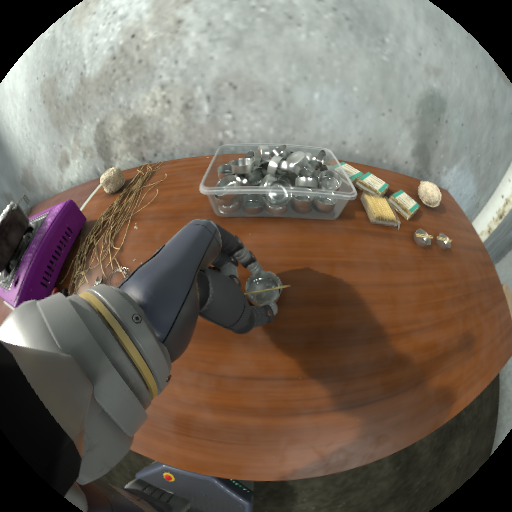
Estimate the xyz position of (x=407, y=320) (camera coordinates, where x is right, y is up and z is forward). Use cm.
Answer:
(20.5, -8.7, 18.2)

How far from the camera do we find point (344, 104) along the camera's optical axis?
1.007ft

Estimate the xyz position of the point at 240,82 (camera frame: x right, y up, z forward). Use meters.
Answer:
(-0.035, 0.390, 0.288)

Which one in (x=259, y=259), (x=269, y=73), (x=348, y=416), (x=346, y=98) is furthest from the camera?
(x=346, y=98)

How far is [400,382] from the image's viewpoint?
13.8 cm

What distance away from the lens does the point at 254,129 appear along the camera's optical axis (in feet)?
1.288

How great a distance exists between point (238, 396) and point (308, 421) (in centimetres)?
7.8

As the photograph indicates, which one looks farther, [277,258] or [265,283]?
[277,258]

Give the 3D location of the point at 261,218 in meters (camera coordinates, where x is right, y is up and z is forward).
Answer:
(0.009, 0.059, 0.286)

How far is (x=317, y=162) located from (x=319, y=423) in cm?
39.0

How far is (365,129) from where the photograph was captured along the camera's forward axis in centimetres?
34.9

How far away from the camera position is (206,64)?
244 millimetres

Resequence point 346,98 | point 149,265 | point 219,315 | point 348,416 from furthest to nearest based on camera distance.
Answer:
point 346,98
point 348,416
point 219,315
point 149,265

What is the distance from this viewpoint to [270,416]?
0.137 meters

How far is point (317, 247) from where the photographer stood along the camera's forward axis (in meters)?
0.253

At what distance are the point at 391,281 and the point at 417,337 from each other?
0.092 metres

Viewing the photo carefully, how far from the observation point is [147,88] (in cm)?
26.9

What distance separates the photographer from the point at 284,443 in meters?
0.117

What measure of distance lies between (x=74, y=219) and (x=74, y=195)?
32.0 centimetres

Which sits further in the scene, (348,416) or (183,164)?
(183,164)

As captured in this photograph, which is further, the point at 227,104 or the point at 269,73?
the point at 227,104

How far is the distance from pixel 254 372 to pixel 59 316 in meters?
0.177

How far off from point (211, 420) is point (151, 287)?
16.6cm
